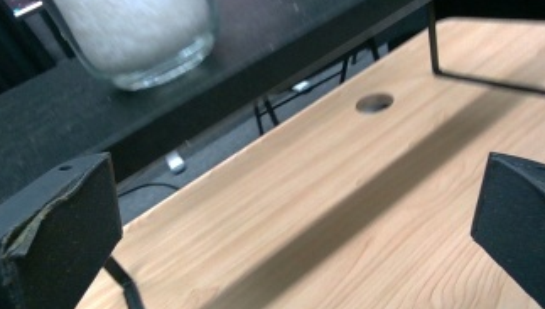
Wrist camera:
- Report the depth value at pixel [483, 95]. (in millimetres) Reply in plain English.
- Pixel [483, 95] lies at roughly 380 mm from the camera.
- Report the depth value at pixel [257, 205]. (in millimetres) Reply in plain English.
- Pixel [257, 205] lies at roughly 361 mm from the camera.
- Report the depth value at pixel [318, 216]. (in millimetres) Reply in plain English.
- Pixel [318, 216] lies at roughly 322 mm from the camera.
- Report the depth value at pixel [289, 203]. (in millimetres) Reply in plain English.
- Pixel [289, 203] lies at roughly 348 mm from the camera.
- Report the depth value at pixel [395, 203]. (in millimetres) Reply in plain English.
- Pixel [395, 203] lies at roughly 306 mm from the camera.
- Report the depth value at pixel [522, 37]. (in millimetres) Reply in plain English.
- Pixel [522, 37] lies at roughly 436 mm from the camera.
